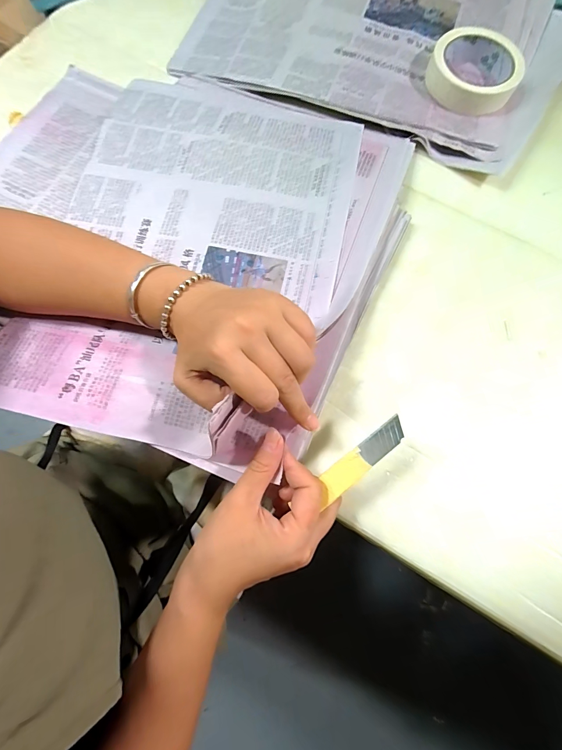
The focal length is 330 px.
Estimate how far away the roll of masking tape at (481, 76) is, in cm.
36.7
